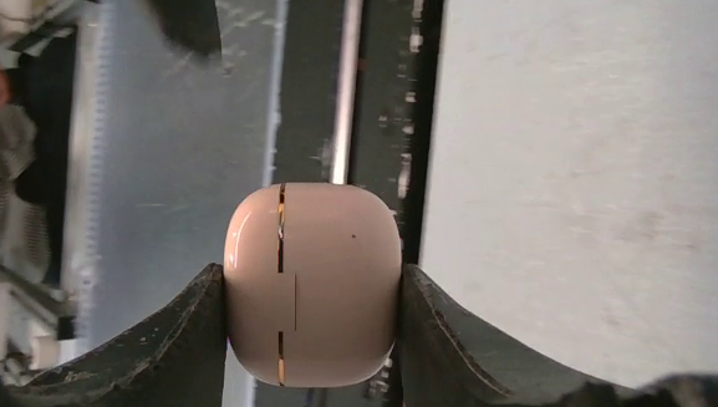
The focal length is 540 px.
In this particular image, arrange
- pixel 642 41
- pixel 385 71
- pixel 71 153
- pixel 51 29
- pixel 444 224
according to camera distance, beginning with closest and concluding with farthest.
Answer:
pixel 642 41, pixel 444 224, pixel 385 71, pixel 71 153, pixel 51 29

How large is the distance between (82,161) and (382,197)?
51.3cm

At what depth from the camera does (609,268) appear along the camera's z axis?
0.225 metres

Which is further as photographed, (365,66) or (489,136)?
(365,66)

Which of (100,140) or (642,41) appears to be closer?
(642,41)

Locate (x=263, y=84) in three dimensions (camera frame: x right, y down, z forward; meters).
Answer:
(-0.071, -0.088, 0.393)

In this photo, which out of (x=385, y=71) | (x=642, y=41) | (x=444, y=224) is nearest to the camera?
(x=642, y=41)

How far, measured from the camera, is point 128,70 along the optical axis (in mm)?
573

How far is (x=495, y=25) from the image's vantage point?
0.268 metres

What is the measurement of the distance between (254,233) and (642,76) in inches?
6.92

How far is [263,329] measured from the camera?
12.7 centimetres

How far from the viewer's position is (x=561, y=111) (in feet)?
0.796

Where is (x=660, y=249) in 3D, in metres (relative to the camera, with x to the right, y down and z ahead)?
(0.115, 0.018, 0.213)

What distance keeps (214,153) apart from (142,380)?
1.249ft

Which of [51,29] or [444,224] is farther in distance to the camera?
[51,29]

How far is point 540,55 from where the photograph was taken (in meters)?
0.251

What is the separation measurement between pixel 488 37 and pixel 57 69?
2.496 feet

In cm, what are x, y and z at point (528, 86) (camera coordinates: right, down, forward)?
(7.7, -5.4, 25.5)

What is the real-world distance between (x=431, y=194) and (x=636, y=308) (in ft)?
0.363

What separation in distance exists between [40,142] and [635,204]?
2.979 feet

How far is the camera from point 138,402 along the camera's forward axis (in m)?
0.068

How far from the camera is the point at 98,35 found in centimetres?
64.6

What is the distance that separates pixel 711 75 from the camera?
20.6cm
